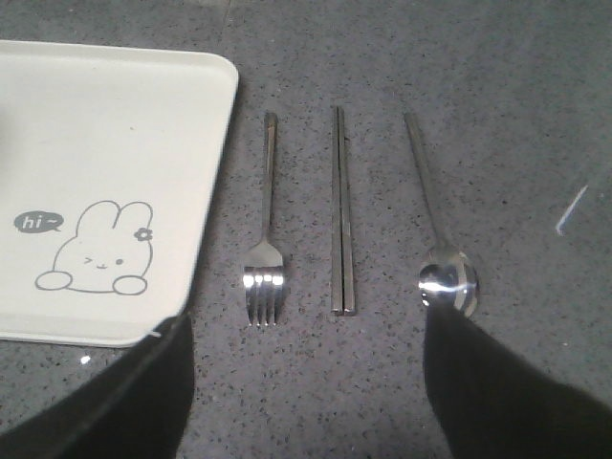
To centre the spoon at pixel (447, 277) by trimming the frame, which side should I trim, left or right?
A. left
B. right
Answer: A
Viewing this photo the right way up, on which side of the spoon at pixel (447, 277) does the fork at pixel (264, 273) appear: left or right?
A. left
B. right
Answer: A
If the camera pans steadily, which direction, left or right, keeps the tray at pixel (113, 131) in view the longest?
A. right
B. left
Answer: B
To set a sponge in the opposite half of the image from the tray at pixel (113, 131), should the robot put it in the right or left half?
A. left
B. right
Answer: B
